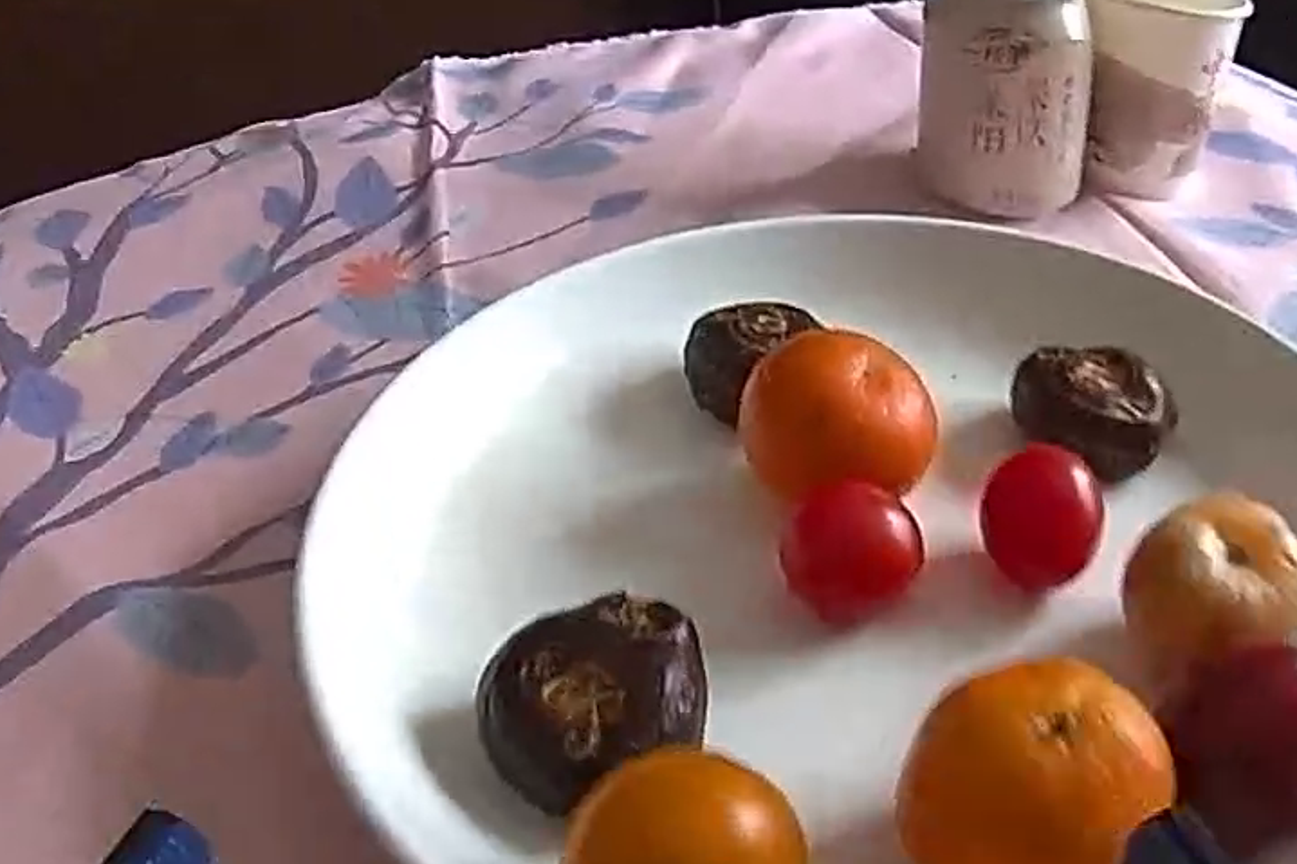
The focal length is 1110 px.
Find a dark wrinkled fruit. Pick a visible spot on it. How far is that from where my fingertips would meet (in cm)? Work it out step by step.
Where the fingertips would meet: pixel (663, 805), depth ≈ 13.1 cm
Dark wrinkled fruit: pixel (588, 698), depth ≈ 19.6 cm
Ahead = object depth - fingertip depth = 19.6 - 13.1 = 6.5 cm
Right of the fingertips ≈ -1.3 cm
Down from the fingertips ≈ -0.2 cm
Distance = √(ahead² + right² + down²) = √(6.5² + (-1.3)² + (-0.2)²) = 6.6 cm
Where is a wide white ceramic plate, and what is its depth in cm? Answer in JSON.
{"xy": [392, 590], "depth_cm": 22.9}
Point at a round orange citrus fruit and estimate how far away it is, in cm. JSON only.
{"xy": [680, 863], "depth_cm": 15.5}
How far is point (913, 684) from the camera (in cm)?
22.4
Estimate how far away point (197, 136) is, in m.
0.973
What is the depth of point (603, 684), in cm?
19.8
